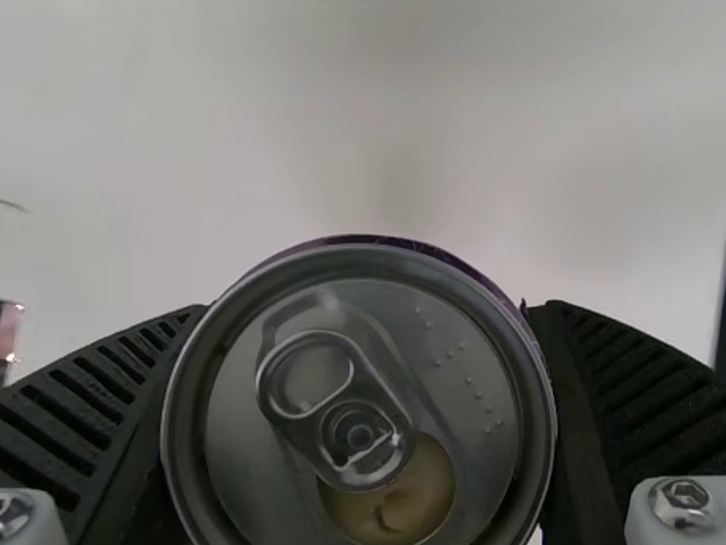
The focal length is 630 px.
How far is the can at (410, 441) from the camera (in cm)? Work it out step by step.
True span ≈ 5.4 cm
Endpoints: (165, 409), (551, 460)
Span in pixels = √((551 - 165)² + (460 - 409)²) = 389 px
Depth = focal length × true span / span in pixels = 630 × 5.4 / 389 = 8.7 cm
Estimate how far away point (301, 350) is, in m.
0.085
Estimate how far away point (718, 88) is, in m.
0.318
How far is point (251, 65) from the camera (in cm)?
34.8
